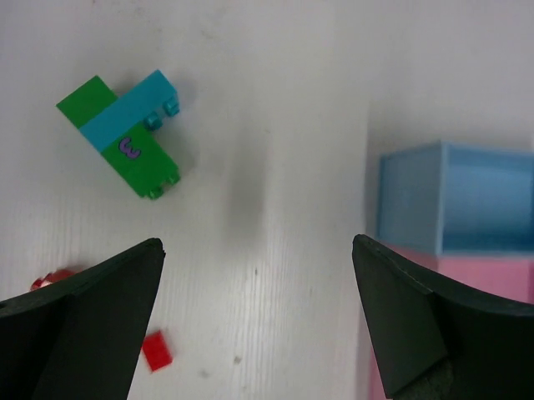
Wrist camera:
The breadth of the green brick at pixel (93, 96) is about 1.9 cm.
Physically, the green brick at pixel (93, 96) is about 3.1 cm in length.
